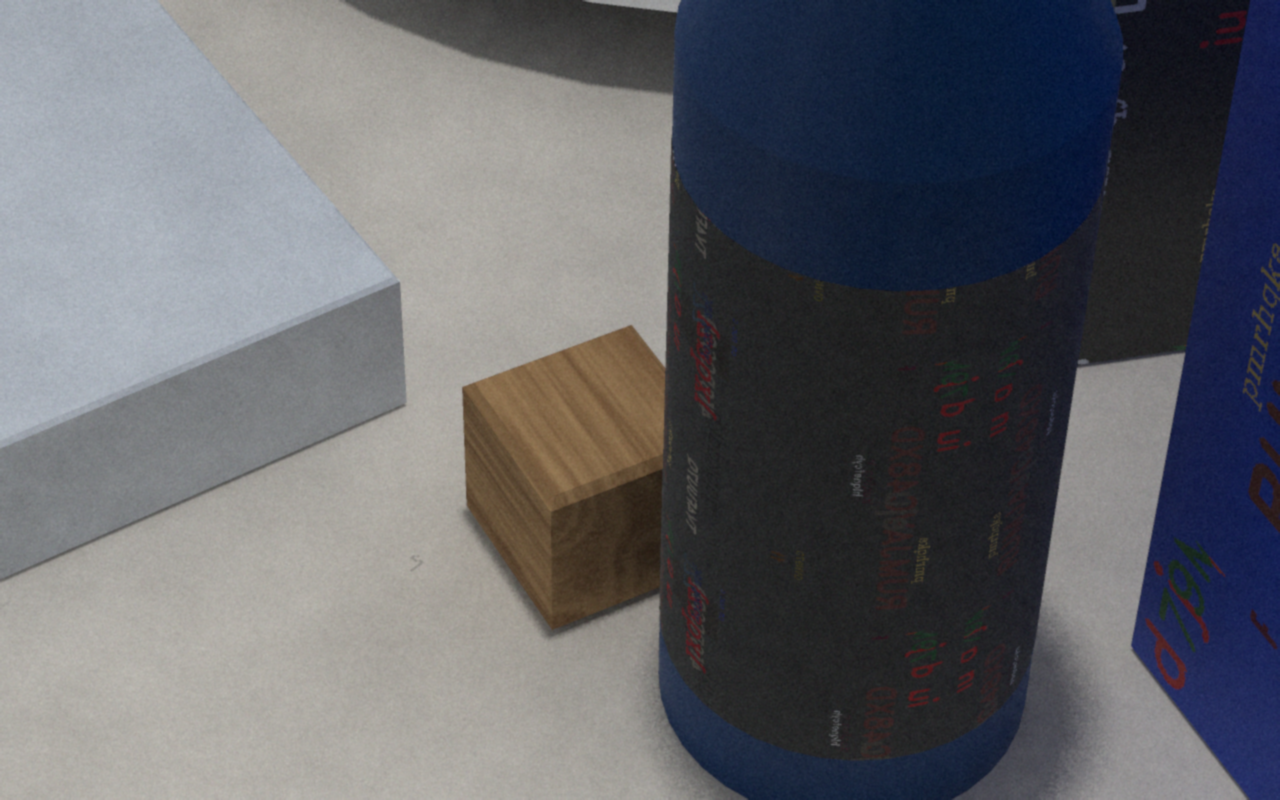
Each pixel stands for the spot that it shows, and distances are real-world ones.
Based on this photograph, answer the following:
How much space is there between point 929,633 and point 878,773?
3.0 cm

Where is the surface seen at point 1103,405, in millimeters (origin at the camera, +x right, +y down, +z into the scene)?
(78, 1, 538)

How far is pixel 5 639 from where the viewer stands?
19.62 inches

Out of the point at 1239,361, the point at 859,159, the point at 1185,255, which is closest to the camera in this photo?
the point at 859,159

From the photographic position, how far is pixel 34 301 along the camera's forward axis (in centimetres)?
51.0

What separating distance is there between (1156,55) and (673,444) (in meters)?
0.108

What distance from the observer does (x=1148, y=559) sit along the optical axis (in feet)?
1.590

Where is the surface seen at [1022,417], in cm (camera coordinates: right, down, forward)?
(5.0, 0.2, 42.4)

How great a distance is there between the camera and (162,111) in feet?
1.782

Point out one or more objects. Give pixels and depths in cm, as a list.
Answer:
- block (572, 472): 48.4 cm

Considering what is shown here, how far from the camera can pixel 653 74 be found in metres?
0.597

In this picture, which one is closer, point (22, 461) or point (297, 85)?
point (22, 461)

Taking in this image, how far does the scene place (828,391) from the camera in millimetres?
413

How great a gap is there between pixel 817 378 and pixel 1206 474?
0.251 ft

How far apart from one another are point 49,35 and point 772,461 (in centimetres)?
19.2

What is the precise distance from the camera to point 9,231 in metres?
0.521

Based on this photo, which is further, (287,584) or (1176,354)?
(1176,354)

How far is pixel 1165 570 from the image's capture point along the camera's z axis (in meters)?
0.481
